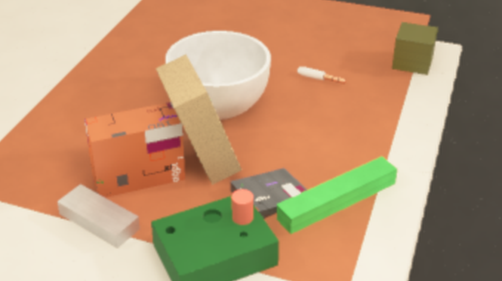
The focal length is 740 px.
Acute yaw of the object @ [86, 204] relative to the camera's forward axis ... 55 degrees
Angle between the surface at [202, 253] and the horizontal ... 0 degrees
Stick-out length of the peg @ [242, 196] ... 0.03 metres
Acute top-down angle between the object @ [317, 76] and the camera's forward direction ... 65 degrees
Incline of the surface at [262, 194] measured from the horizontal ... 11 degrees
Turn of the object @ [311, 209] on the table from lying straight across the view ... 34 degrees
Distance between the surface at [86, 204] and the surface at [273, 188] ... 0.20 metres
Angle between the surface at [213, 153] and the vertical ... 0 degrees
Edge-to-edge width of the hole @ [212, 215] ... 0.02 metres
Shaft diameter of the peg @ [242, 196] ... 0.02 metres
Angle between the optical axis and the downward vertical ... 52 degrees
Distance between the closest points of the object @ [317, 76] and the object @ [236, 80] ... 0.07 metres
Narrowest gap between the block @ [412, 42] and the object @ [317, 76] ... 0.08 metres
